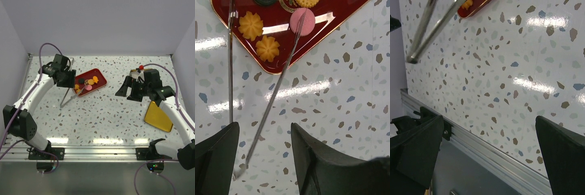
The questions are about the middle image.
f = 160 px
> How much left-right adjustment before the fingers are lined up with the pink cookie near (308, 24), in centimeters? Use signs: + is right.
7.1
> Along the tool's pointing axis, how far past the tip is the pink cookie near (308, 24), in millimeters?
194
